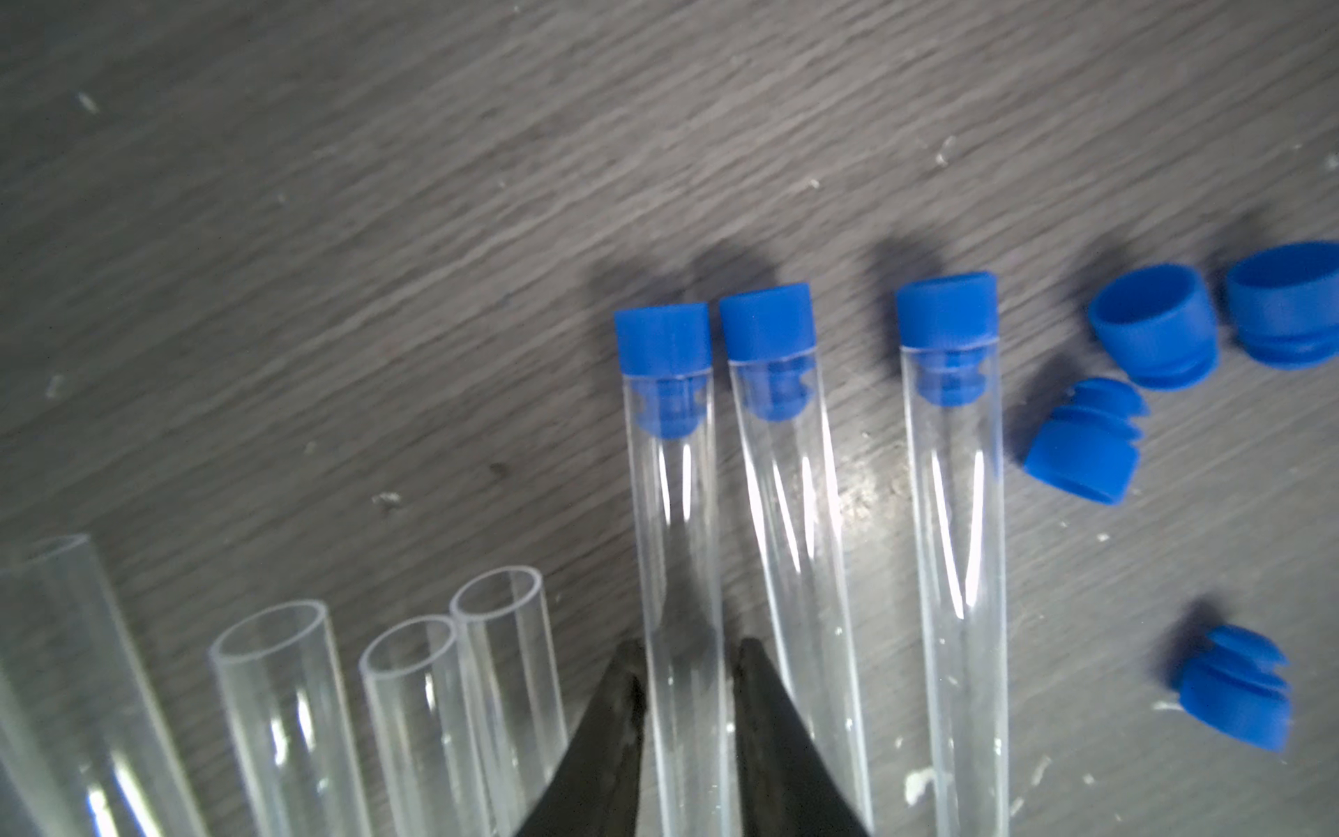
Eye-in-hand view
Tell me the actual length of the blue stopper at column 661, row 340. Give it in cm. Roughly 2.2 cm.
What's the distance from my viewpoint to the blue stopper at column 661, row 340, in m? Looks like 0.076 m.
